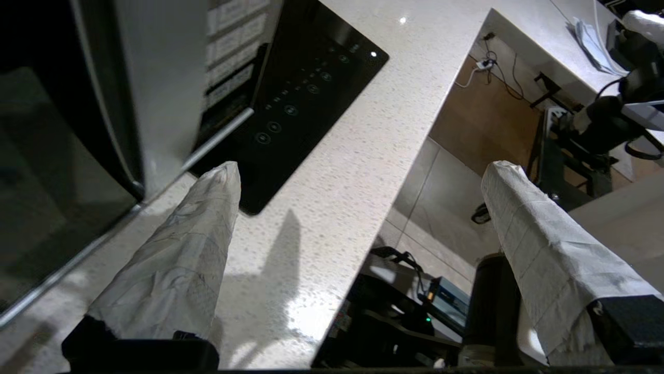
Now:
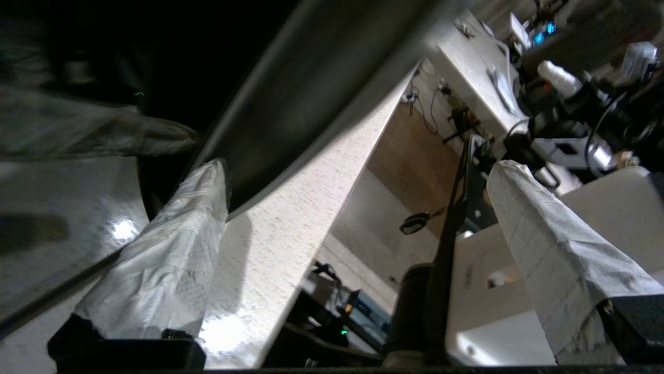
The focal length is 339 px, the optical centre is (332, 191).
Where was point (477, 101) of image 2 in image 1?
[555, 65]
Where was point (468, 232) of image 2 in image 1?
hidden
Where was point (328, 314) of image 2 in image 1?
[410, 302]
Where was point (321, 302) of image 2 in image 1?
[402, 291]
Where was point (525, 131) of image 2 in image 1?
[615, 94]
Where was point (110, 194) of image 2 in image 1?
hidden
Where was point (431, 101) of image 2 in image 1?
[512, 63]
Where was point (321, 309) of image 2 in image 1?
[403, 297]
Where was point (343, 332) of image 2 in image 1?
[428, 320]
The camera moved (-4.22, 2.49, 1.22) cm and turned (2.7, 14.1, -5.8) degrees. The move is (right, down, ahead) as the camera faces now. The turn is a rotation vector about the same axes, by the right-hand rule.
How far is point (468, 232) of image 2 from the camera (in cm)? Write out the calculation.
In image 1: hidden, so can't triangulate
Depth by eye ≈ 52.3 cm
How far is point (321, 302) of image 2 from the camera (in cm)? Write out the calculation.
In image 1: (402, 291)
Lens distortion: small
With the camera's turn undone = (402, 291) rotated by (-2.7, -14.1, 5.8) degrees = (307, 309)
Parallax in x = 307 − 321 = -14 px
Pixels from centre = 307 − 332 = -25 px
Depth = (focal length × move right − pixels from centre × move ahead) / parallax = (339 × (-4.22) − (-25) × 1.22) / (-14) = (-1430.58 − (-30.5)) / (-14) = -1400.08 / (-14) = 100.0 cm
